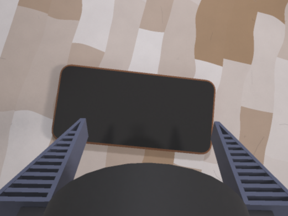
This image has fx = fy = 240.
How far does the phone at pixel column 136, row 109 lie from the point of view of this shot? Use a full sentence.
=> The distance between the lens and the phone at pixel column 136, row 109 is 241 millimeters.
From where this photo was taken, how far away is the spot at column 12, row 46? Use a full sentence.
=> The z-distance from the camera to the spot at column 12, row 46 is 252 millimeters.
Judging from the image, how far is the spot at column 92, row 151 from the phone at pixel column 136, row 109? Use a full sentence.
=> The phone at pixel column 136, row 109 lies at a distance from the spot at column 92, row 151 of about 61 millimeters.
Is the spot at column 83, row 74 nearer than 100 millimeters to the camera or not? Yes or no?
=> no
